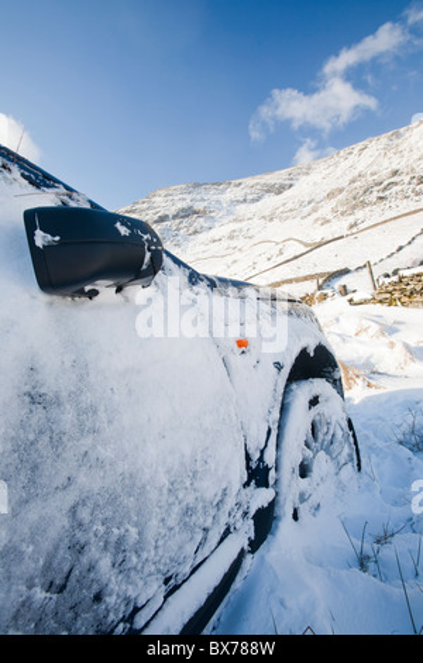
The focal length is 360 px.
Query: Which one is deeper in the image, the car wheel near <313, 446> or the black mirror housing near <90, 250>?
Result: The car wheel
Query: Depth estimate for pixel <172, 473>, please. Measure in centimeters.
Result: ~74.8 centimeters
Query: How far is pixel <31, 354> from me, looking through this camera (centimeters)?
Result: ~61.8 centimeters
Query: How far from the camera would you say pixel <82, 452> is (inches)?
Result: ~24.8 inches
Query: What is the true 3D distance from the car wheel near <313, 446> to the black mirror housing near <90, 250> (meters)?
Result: ~1.089 meters
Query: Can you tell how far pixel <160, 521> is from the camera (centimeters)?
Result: ~71.2 centimeters
